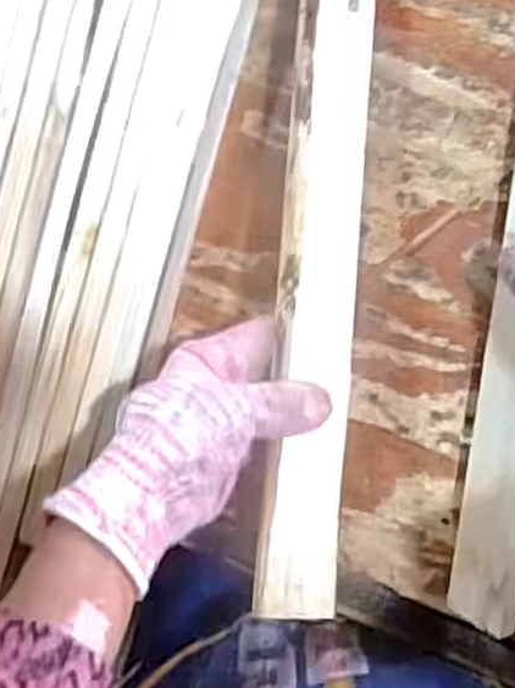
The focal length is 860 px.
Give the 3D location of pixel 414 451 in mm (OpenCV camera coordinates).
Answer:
(94, 64, 521)

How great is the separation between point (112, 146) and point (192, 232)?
2.72 inches

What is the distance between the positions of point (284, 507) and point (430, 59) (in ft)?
0.89

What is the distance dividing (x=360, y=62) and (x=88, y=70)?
0.16 metres

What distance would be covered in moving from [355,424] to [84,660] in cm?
21.5

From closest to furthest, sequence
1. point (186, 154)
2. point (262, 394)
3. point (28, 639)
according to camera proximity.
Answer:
point (28, 639) → point (262, 394) → point (186, 154)

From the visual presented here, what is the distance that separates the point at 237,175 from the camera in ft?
1.71

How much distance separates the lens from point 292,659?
0.52 metres

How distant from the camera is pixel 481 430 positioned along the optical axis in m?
0.50

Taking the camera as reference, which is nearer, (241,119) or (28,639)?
(28,639)

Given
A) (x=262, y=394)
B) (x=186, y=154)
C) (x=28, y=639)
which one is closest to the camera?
(x=28, y=639)

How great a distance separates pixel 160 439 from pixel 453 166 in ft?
0.77

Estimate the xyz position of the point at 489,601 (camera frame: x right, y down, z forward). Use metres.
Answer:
(0.129, 0.141, 0.485)

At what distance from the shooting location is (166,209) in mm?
491

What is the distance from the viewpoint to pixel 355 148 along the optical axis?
457mm

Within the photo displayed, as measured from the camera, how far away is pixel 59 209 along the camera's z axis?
50.3cm

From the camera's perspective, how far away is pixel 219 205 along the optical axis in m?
0.53

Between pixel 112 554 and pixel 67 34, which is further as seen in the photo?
pixel 67 34

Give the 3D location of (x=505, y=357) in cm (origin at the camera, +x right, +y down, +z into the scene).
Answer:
(14.0, 0.8, 48.2)

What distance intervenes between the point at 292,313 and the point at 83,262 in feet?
0.43

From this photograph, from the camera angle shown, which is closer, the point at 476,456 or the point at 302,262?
the point at 302,262

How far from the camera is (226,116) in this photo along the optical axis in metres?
0.52

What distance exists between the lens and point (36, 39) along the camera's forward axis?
1.626 ft
